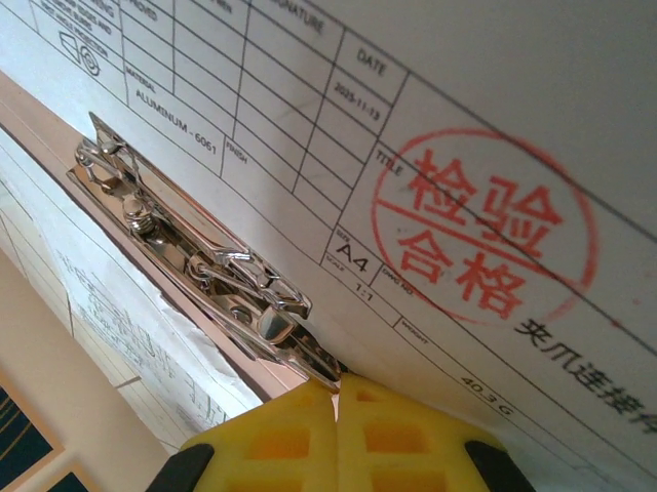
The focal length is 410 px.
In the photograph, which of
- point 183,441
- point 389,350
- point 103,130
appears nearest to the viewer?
point 389,350

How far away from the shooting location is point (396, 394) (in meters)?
0.08

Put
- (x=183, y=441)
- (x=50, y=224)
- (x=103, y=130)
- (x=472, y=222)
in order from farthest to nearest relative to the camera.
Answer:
1. (x=183, y=441)
2. (x=50, y=224)
3. (x=103, y=130)
4. (x=472, y=222)

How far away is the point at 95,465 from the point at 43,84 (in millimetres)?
704

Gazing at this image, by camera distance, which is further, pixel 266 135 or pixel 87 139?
pixel 87 139

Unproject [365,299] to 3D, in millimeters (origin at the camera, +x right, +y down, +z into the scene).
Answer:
(6, 8, 68)

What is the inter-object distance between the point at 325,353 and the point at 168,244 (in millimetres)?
48

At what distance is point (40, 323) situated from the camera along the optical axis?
0.64 metres

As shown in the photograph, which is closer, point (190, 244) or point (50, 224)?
point (190, 244)

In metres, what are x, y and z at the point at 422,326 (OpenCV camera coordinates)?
(0.015, 0.012, 0.063)

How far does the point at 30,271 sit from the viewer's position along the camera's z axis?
1.593ft

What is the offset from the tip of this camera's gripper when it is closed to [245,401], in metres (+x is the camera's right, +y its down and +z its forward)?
(-0.033, 0.022, 0.057)

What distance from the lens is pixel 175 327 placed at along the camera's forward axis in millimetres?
161

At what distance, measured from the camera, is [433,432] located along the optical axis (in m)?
0.07

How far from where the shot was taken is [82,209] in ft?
0.51

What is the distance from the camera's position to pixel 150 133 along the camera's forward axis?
81mm

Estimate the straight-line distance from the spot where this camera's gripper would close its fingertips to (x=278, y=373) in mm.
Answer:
30

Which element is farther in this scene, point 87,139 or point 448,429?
point 87,139

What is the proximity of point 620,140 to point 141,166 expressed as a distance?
0.302ft

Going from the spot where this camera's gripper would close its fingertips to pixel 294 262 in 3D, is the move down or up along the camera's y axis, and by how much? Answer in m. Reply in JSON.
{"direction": "up", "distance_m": 0.032}

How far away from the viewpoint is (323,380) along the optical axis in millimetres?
85

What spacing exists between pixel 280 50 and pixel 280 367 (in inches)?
3.43

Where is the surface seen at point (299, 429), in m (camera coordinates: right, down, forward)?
(-0.005, 0.031, 0.070)

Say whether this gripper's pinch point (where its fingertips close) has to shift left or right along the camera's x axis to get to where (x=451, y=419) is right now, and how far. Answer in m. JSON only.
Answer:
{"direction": "right", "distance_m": 0.019}

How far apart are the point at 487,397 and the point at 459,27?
0.171 ft

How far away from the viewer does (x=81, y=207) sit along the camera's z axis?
0.507ft

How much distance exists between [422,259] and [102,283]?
0.20 meters
